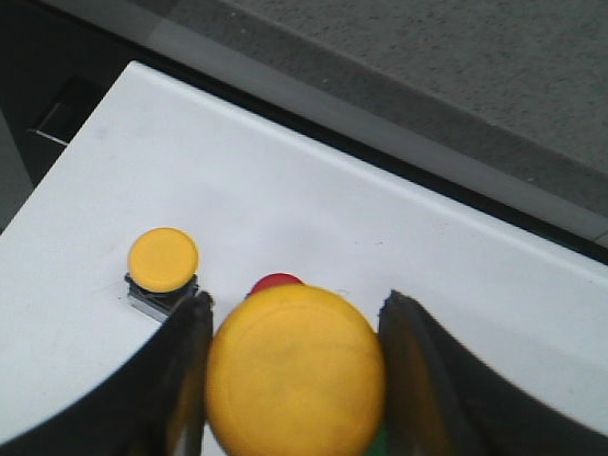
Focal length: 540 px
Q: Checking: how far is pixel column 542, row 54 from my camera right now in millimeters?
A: 408 millimetres
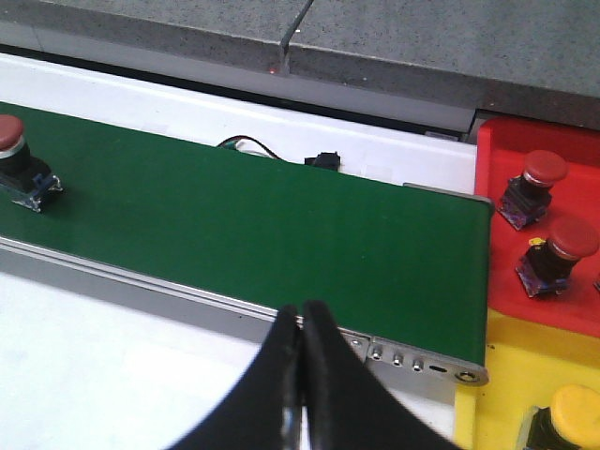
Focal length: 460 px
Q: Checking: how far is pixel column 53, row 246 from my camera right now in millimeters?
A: 372 millimetres
